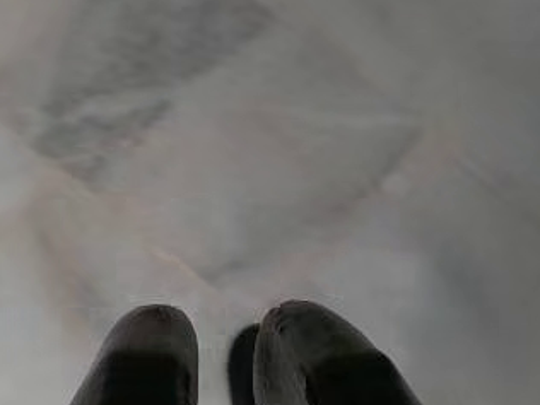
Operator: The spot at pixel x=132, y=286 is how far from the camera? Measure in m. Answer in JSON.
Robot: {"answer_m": 0.665}
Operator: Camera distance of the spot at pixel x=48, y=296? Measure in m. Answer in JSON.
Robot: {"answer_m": 0.660}
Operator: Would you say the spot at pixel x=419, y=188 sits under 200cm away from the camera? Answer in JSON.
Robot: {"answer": true}
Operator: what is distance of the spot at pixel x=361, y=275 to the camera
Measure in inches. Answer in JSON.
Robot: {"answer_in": 26.6}
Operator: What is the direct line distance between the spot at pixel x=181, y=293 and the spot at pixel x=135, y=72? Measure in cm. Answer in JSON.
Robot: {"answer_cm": 22.8}
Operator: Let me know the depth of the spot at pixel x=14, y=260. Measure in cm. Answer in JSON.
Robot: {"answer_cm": 66.5}
